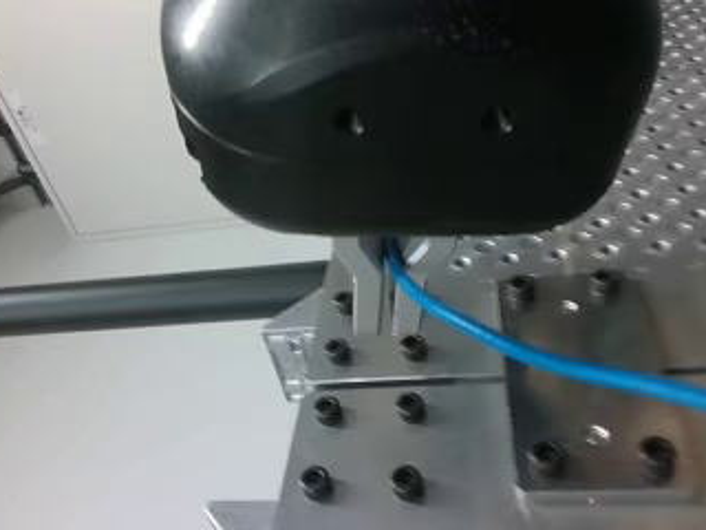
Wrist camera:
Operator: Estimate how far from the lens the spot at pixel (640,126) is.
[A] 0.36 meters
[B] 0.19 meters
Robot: A
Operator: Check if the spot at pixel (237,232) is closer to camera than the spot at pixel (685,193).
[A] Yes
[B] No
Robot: B
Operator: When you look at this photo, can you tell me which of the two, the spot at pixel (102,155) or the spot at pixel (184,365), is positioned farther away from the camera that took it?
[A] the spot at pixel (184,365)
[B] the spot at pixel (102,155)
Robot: B
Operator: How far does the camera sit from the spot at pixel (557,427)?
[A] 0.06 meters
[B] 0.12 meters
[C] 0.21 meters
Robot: C
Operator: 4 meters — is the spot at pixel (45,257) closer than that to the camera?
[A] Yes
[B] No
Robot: A
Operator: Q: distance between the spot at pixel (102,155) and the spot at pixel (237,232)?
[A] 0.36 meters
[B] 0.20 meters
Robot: A
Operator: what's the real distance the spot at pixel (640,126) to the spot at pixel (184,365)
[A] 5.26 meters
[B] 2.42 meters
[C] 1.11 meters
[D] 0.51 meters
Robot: C
